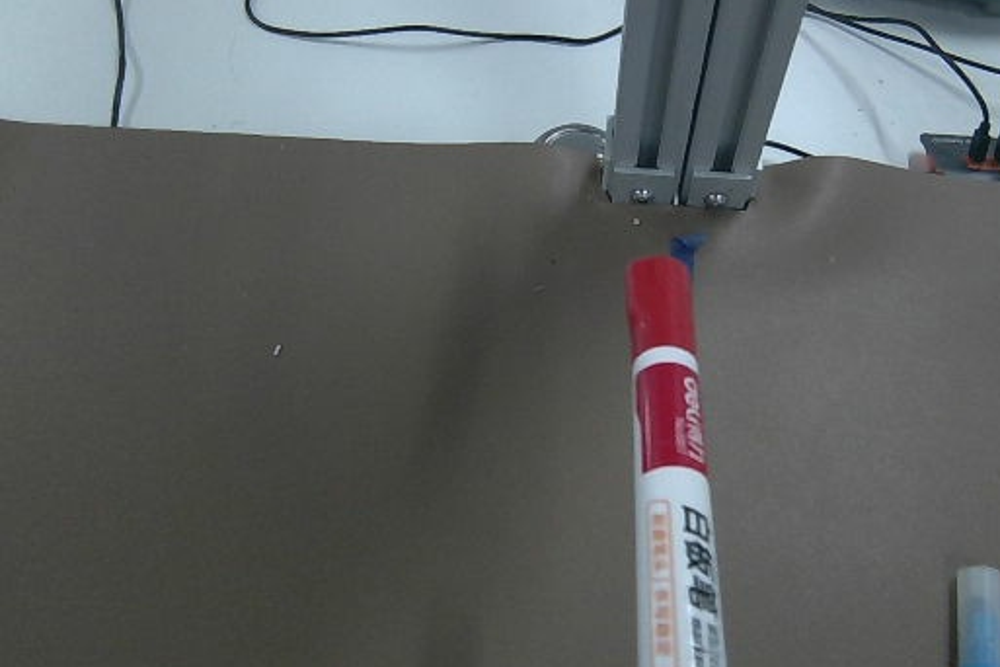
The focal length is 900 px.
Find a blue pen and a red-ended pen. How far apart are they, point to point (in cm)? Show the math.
Blue pen: pixel (981, 599), depth ≈ 32.1 cm
Red-ended pen: pixel (683, 654), depth ≈ 15.3 cm
Gap across the image ≈ 12.3 cm
Depth gap = 32.1 - 15.3 = 16.8 cm
Straight-line distance = √(gap across the image² + depth gap²) = √(12.3² + 16.8²) = 20.8 cm
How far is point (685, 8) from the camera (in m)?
0.312
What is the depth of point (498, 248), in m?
0.392
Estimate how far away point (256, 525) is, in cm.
32.6
